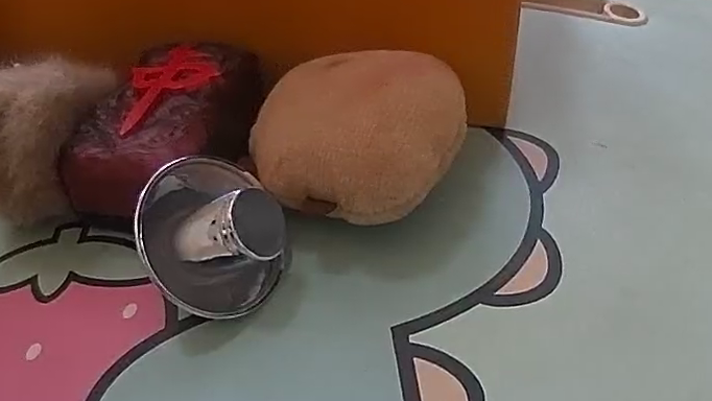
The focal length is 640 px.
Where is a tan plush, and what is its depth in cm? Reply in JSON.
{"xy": [354, 136], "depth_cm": 13.9}
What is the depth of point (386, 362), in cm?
13.4
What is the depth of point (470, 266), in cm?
15.1
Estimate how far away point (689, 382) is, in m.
0.129
